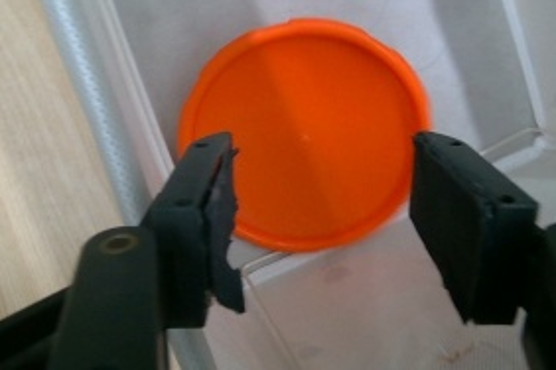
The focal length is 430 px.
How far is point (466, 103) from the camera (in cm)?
31.6
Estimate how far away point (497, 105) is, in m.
0.32
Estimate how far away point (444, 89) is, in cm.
31.2
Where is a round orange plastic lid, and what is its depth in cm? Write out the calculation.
Position in the image: (312, 91)
Edge pixels: (243, 36), (375, 225)
Size in pixels = sqrt((375 - 243)**2 + (225 - 36)**2) = 231 px
True size ~ 13.1 cm
Distance from the camera = focal length * true size / size in pixels = 430 * 13.1 / 231 = 24.4 cm
